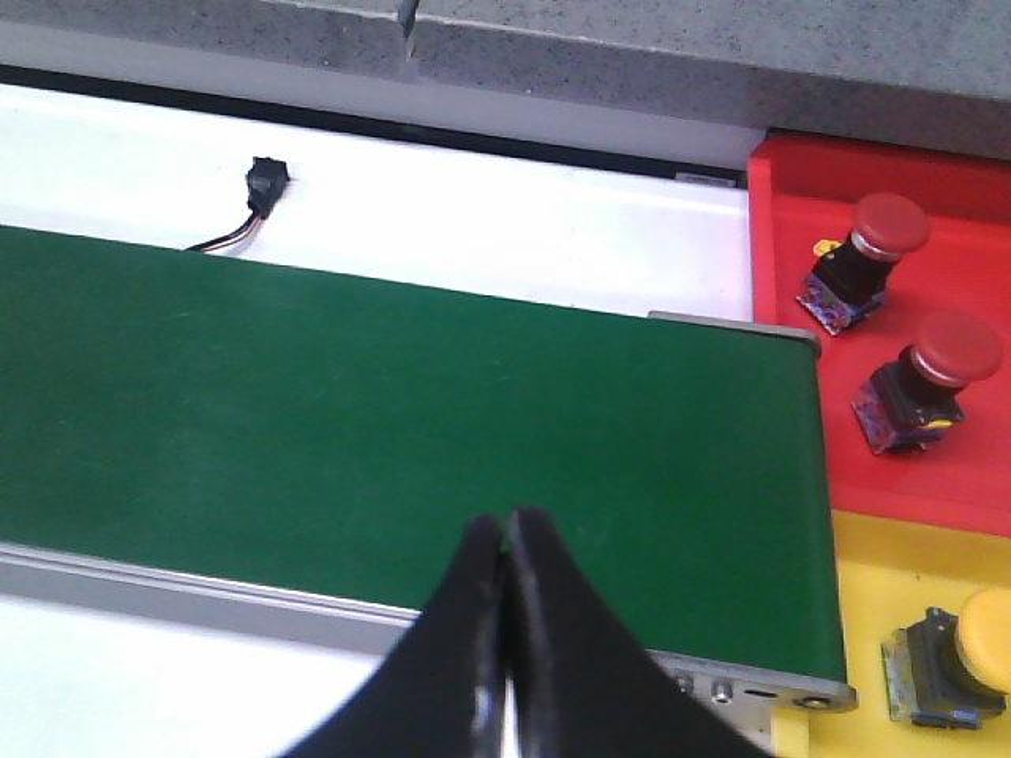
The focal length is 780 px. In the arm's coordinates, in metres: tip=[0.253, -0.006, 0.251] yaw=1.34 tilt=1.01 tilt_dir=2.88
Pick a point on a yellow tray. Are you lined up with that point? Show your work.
Yellow tray: pixel (901, 567)
Going straight down, the gripper lands: below the image
Gap right in the image: about 0.189 m
Gap up in the image: about 0.099 m
Image right, in the arm's axes = (cos(yaw), sin(yaw)) = (cos(1.34), sin(1.34)) = (0.229, 0.973)
Image up, in the arm's axes = (-sin(yaw), cos(yaw)) = (-0.973, 0.229)
Move = gap right * image right + gap up * image up = 0.189 * (0.229, 0.973) + 0.099 * (-0.973, 0.229) = (-0.053, 0.207) m
Target = tip + move = (0.253, -0.006) + (-0.053, 0.207) = (0.200, 0.201) m
Length of the move = sqrt((-0.053)^2 + 0.207^2) = 0.214 m
Lined up (within 0.02 m)? 0.214 >= 0.02, so no
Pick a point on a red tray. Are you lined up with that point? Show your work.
Red tray: pixel (809, 180)
Going straight down, the gripper lands: below the image
Gap right in the image: about 0.197 m
Gap up in the image: about 0.341 m
Image right, in the arm's axes = (cos(yaw), sin(yaw)) = (cos(1.34), sin(1.34)) = (0.229, 0.973)
Image up, in the arm's axes = (-sin(yaw), cos(yaw)) = (-0.973, 0.229)
Move = gap right * image right + gap up * image up = 0.197 * (0.229, 0.973) + 0.341 * (-0.973, 0.229) = (-0.287, 0.270) m
Target = tip + move = (0.253, -0.006) + (-0.287, 0.270) = (-0.034, 0.264) m
Length of the move = sqrt((-0.287)^2 + 0.270^2) = 0.394 m
Lined up (within 0.02 m)? 0.394 >= 0.02, so no
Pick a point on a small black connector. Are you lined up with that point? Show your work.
Small black connector: pixel (269, 177)
Going straight down, the gripper lands: below the image
Gap right in the image: about -0.139 m
Gap up in the image: about 0.337 m
Image right, in the arm's axes = (cos(yaw), sin(yaw)) = (cos(1.34), sin(1.34)) = (0.229, 0.973)
Image up, in the arm's axes = (-sin(yaw), cos(yaw)) = (-0.973, 0.229)
Move = gap right * image right + gap up * image up = -0.139 * (0.229, 0.973) + 0.337 * (-0.973, 0.229) = (-0.360, -0.058) m
Target = tip + move = (0.253, -0.006) + (-0.360, -0.058) = (-0.107, -0.064) m
Length of the move = sqrt((-0.360)^2 + (-0.058)^2) = 0.365 m
Lined up (within 0.02 m)? 0.365 >= 0.02, so no
